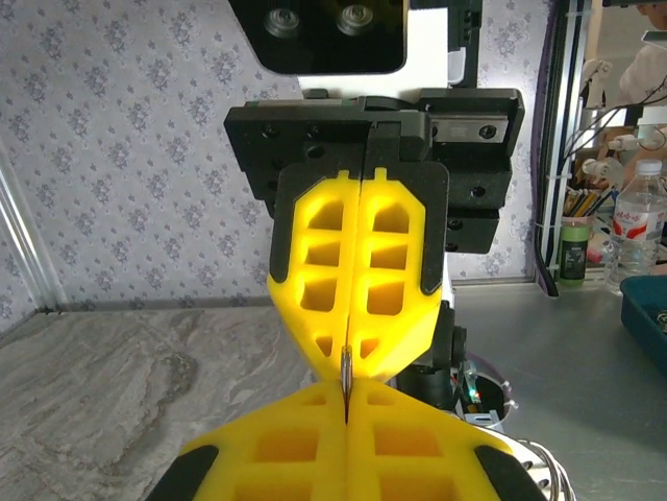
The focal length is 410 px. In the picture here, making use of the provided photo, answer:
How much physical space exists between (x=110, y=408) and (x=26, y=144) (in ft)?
1.773

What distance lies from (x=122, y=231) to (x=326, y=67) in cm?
83.4

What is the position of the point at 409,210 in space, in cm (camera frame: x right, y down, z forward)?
(2.0, -1.2, 11.9)

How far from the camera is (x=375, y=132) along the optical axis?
13.0 cm

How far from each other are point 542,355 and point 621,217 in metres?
0.271

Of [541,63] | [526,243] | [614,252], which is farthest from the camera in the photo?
[526,243]

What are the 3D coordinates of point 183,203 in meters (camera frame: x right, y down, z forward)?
(-0.300, -0.094, 0.793)

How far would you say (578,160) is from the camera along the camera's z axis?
0.733 meters

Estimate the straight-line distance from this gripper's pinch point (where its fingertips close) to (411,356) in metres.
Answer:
0.032

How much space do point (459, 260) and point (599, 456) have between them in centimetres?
41.3

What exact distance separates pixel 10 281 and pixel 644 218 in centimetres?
115.6

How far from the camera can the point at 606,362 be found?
558 millimetres

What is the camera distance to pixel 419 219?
118mm

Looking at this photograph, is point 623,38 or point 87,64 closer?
point 623,38

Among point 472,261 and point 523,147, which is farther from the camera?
point 472,261

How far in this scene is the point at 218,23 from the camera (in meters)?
0.661

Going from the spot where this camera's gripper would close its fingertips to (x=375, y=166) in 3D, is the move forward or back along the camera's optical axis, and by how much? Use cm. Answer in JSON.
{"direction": "forward", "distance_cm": 3.2}

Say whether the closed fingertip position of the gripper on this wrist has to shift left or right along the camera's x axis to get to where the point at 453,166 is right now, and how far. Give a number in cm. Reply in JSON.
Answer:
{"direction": "right", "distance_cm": 4.1}

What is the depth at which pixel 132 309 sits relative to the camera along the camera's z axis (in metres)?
0.897

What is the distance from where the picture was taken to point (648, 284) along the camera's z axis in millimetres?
616

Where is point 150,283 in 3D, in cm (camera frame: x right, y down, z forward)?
(-40.3, 6.9, 87.3)

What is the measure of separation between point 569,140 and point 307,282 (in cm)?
68.1

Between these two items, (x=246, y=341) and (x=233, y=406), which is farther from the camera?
(x=246, y=341)

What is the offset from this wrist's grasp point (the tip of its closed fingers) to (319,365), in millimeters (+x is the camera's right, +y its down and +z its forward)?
(-6, -4, 18)

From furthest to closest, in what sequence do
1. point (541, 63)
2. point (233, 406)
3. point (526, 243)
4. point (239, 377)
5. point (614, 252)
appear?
point (526, 243) > point (614, 252) > point (541, 63) > point (239, 377) > point (233, 406)

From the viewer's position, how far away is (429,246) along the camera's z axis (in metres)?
0.115

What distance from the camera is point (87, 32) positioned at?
681mm
